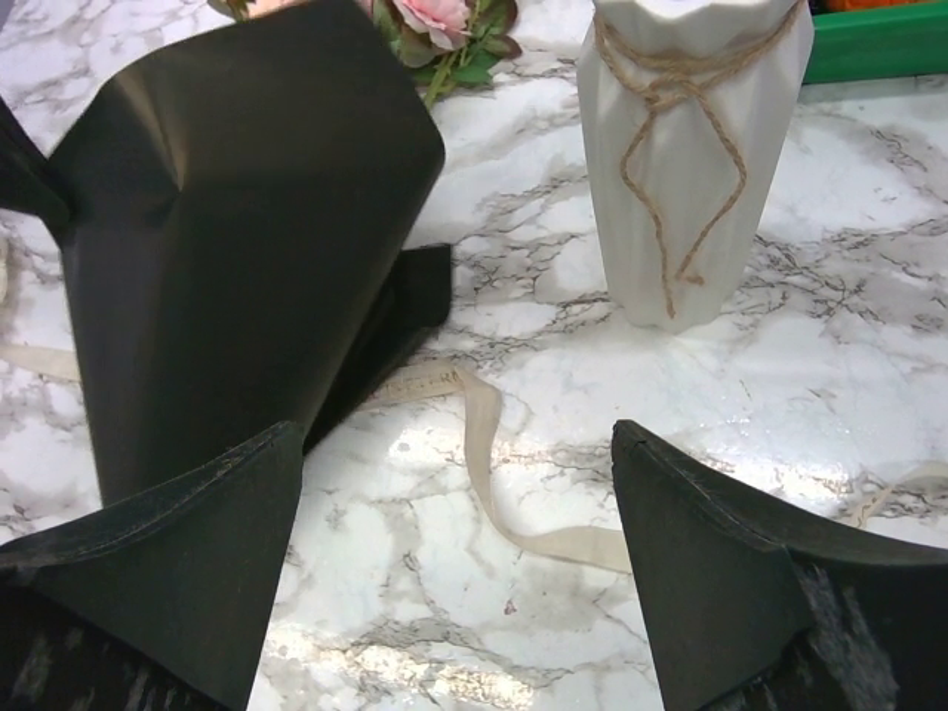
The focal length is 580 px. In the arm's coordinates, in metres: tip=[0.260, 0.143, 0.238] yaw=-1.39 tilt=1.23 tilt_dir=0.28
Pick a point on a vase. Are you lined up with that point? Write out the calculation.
Vase: at (689, 85)
Where the gripper would land, going straight down: (569, 511)
Offset right in the image ≈ 0.072 m
Offset up in the image ≈ 0.105 m
Image right, in the arm's axes = (cos(yaw), sin(yaw)) = (cos(-1.39), sin(-1.39)) = (0.180, -0.984)
Image up, in the arm's axes = (-sin(yaw), cos(yaw)) = (0.984, 0.180)
Move = offset right * image right + offset up * image up = 0.072 * (0.180, -0.984) + 0.105 * (0.984, 0.180) = (0.116, -0.052) m
New position = tip + move = (0.260, 0.143) + (0.116, -0.052) = (0.376, 0.091) m
Length of the move = sqrt(0.116^2 + (-0.052)^2) = 0.127 m
Lined up (within 0.02 m)? 0.127 >= 0.02, so no
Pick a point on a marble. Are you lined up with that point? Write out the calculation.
Marble: at (810, 393)
Where the gripper would land, going straight down: (569, 511)
Offset right in the image ≈ 0.144 m
Offset up in the image ≈ 0.061 m
Image right, in the arm's axes = (cos(yaw), sin(yaw)) = (cos(-1.39), sin(-1.39)) = (0.180, -0.984)
Image up, in the arm's axes = (-sin(yaw), cos(yaw)) = (0.984, 0.180)
Move = offset right * image right + offset up * image up = 0.144 * (0.180, -0.984) + 0.061 * (0.984, 0.180) = (0.086, -0.131) m
New position = tip + move = (0.260, 0.143) + (0.086, -0.131) = (0.346, 0.012) m
Length of the move = sqrt(0.086^2 + (-0.131)^2) = 0.157 m
Lined up (within 0.02 m)? 0.157 >= 0.02, so no
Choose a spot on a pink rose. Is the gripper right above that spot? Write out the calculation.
Pink rose: at (430, 22)
Where the gripper would land, going straight down: (569, 511)
Offset right in the image ≈ -0.072 m
Offset up in the image ≈ 0.347 m
Image right, in the arm's axes = (cos(yaw), sin(yaw)) = (cos(-1.39), sin(-1.39)) = (0.180, -0.984)
Image up, in the arm's axes = (-sin(yaw), cos(yaw)) = (0.984, 0.180)
Move = offset right * image right + offset up * image up = -0.072 * (0.180, -0.984) + 0.347 * (0.984, 0.180) = (0.328, 0.133) m
New position = tip + move = (0.260, 0.143) + (0.328, 0.133) = (0.588, 0.276) m
Length of the move = sqrt(0.328^2 + 0.133^2) = 0.354 m
Lined up (within 0.02 m)? 0.354 >= 0.02, so no
